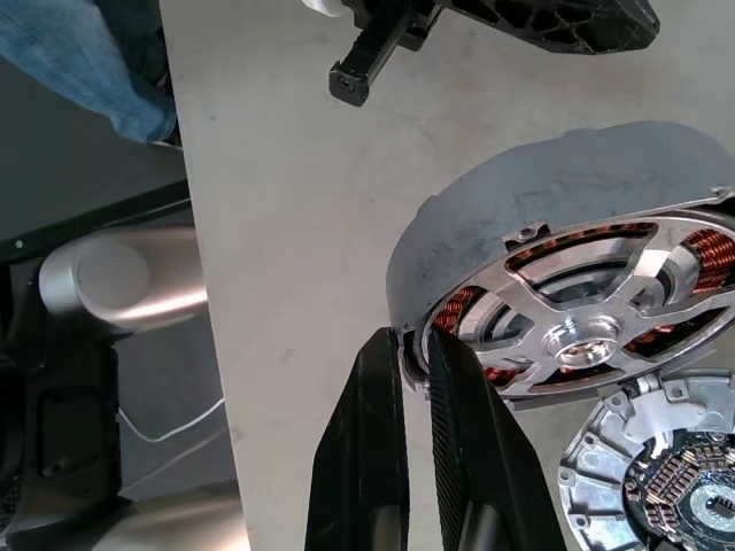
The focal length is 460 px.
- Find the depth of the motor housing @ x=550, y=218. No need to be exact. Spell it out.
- eight centimetres
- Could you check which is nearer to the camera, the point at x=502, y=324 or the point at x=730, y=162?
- the point at x=730, y=162
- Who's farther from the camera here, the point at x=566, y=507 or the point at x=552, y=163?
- the point at x=566, y=507
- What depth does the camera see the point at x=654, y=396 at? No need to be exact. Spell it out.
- fourteen centimetres
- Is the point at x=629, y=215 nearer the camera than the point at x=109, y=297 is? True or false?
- true
